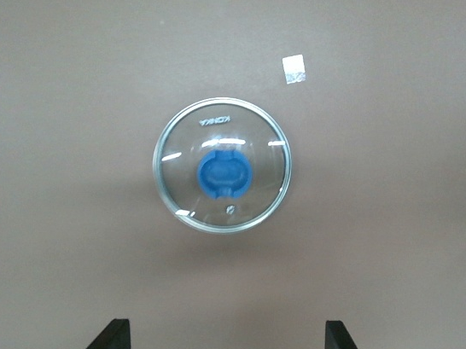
Please give distance of the lid at pixel (224,174) from the small white tag at pixel (294,70). -> 15.1 centimetres
open gripper how much for the small white tag at pixel (294,70)? -> 2.5 centimetres
For this image, determine the depth of the lid at pixel (224,174). -> 40.0 centimetres
